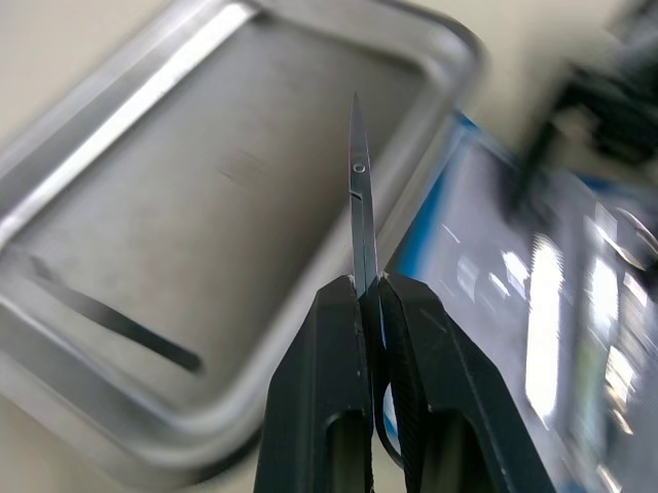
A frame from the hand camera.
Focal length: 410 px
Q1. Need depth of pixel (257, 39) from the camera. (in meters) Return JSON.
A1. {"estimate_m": 0.30}

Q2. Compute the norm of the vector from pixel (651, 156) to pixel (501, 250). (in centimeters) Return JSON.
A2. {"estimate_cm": 11}

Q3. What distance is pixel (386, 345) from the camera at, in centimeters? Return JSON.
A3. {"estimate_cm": 8}

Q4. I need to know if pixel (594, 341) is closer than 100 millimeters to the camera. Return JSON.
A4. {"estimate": false}

